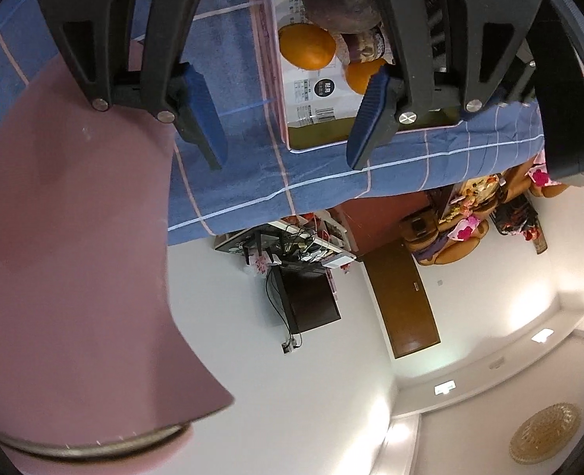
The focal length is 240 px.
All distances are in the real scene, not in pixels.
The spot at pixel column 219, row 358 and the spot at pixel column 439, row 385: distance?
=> Best guess: 399.0 cm.
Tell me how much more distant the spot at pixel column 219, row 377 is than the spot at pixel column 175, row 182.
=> by 74.3 cm
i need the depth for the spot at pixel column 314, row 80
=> About 17.4 cm.
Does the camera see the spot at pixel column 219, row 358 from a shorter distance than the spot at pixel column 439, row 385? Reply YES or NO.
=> YES
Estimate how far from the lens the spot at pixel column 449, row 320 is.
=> I'd say 340.8 cm.
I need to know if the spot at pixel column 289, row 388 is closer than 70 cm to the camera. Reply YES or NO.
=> NO
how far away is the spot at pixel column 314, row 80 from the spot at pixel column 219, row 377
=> They're about 115.6 cm apart.
